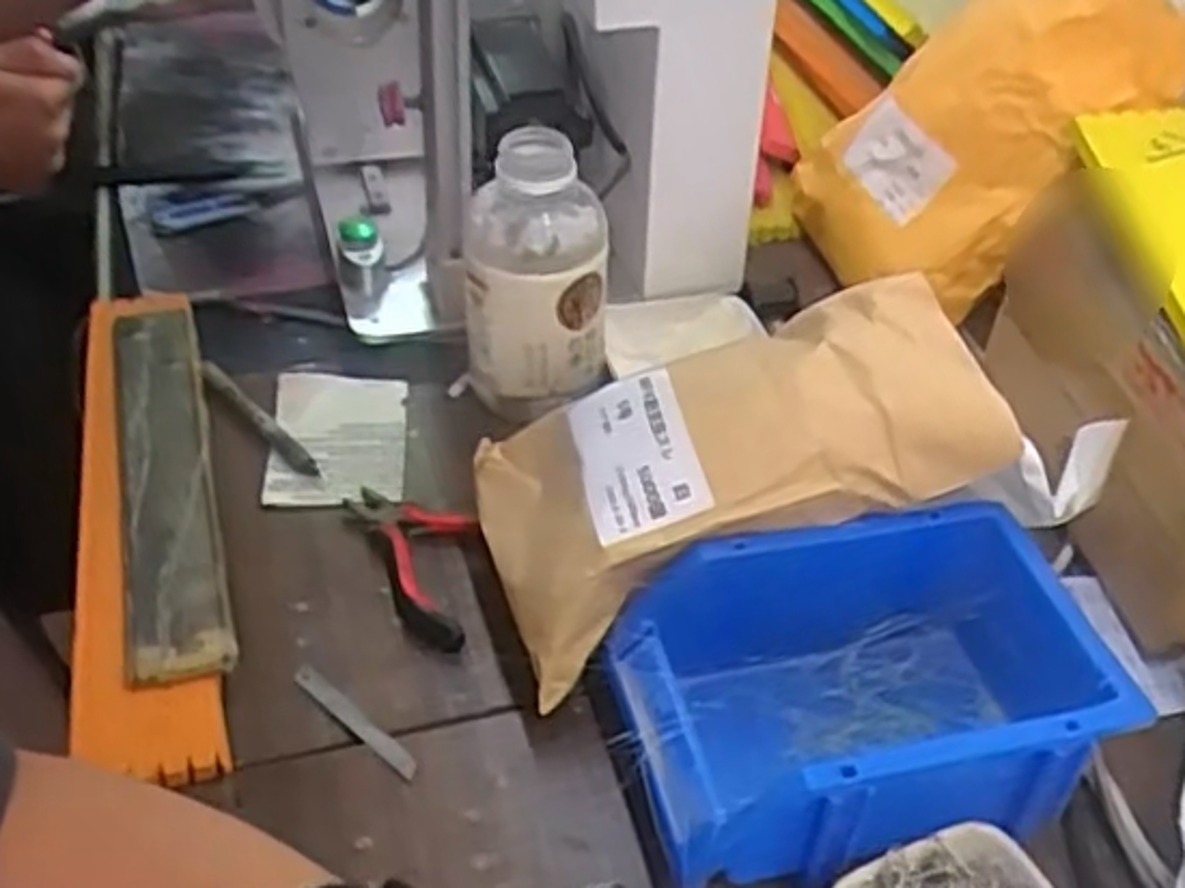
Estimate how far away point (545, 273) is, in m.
0.626
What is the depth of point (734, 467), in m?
0.516
